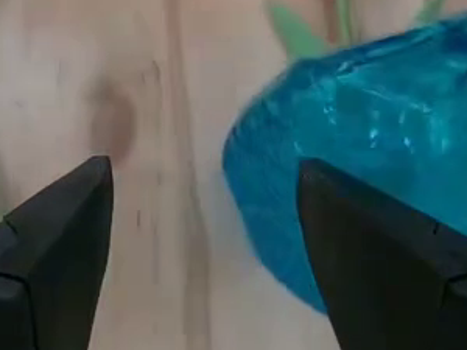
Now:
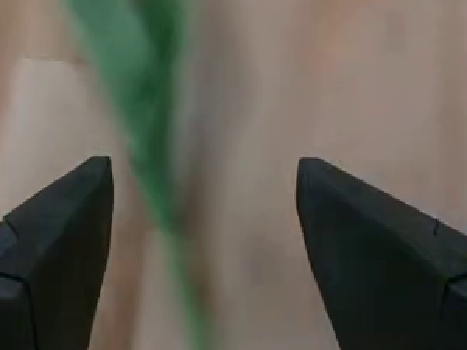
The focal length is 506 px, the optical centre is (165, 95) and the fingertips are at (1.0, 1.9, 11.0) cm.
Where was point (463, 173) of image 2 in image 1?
[179, 30]
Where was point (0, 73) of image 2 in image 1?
out of view
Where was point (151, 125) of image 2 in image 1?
out of view
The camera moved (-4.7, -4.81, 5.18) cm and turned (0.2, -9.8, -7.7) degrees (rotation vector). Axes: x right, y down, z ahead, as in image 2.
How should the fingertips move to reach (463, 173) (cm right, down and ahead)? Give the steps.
Same point in image 1: (179, 30)
Lens distortion: small
With the camera's turn undone = (179, 30) rotated by (-0.2, 9.8, 7.7) degrees = (275, 39)
Disparity in x = 275 - 463 = -188 px
Pixels from centre = 275 - 165 = 110 px
Depth = (focal length × move right - pixels from centre × move ahead) / disparity = (506 × (-4.7) - 110 × 5.18) / (-188) = (-2378.2 - 569.8) / (-188) = -2948 / (-188) = 15.7 cm
Right of the camera = (x - centre x) × depth / focal length = (463 - 165) × 15.7 / 506 = 9.2 cm
Down from the camera = (y - centre y) × depth / focal length = (173 - 95) × 15.7 / 506 = 2.4 cm
From the fingertips = (right, down, depth) - fingertips = (9.2, 2.4, 15.7) - (1.0, 1.9, 11.0) = (8.2, 0.5, 4.7) cm
If I closed now, would that point be between the fingertips? no
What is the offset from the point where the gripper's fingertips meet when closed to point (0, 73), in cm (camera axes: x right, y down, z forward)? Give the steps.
Same point in image 1: out of view, so can't triangulate
Depth by eye ≈ 14.3 cm
Right of the camera = (x - centre x) × depth / focal length = (0 - 165) × 14.3 / 506 = -4.7 cm
Down from the camera = (y - centre y) × depth / focal length = (73 - 95) × 14.3 / 506 = -0.6 cm
From the fingertips = (right, down, depth) - fingertips = (-4.7, -0.6, 14.3) - (1.0, 1.9, 11.0) = (-5.7, -2.5, 3.3) cm
If I closed now, would that point be between the fingertips? no
